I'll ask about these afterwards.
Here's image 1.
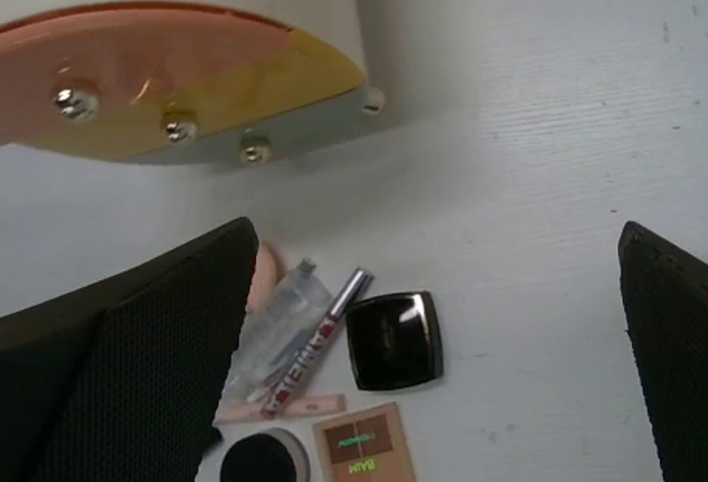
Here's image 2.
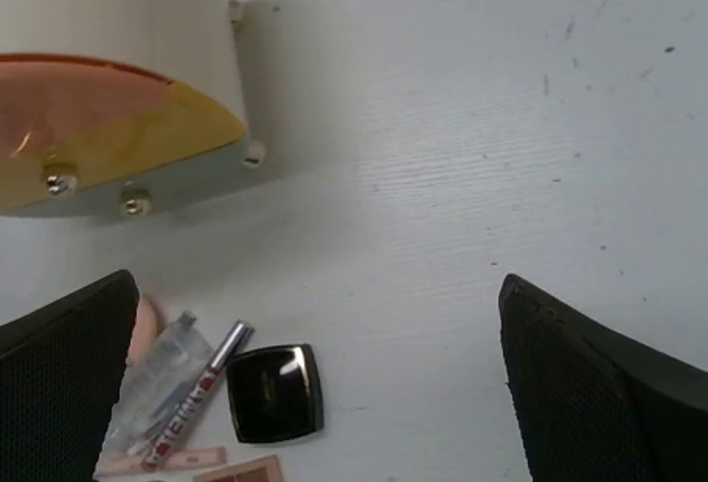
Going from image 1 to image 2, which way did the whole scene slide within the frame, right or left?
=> left
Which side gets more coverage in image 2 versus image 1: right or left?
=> right
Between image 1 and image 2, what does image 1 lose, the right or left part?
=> right
